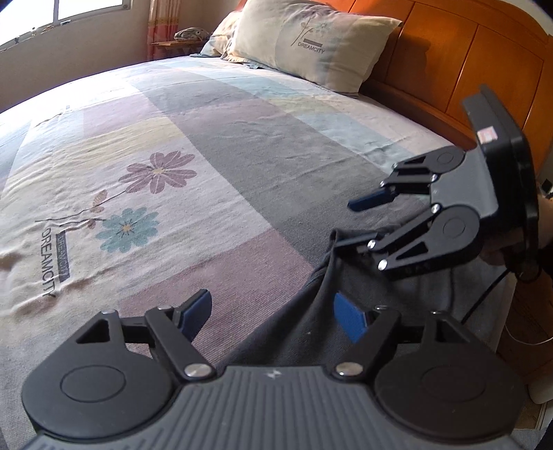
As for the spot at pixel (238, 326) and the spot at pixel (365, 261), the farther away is the spot at pixel (365, 261).
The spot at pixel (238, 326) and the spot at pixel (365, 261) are 0.133 metres apart.
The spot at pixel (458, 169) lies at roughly 0.177 metres from the camera.
